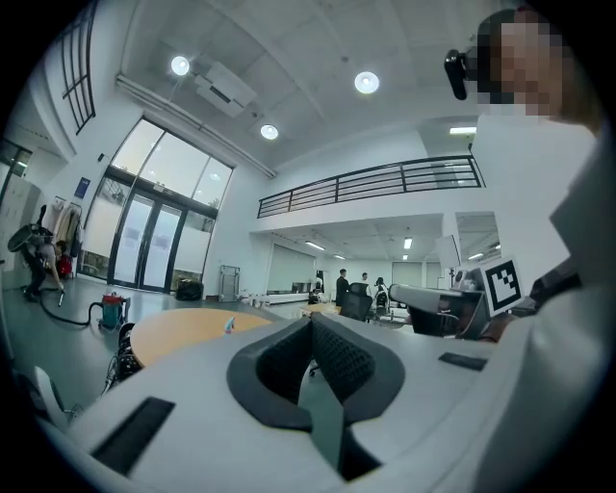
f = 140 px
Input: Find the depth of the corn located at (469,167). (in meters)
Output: not in this picture
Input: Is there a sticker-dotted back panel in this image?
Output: nope
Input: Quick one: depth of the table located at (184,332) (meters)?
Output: 0.57 m
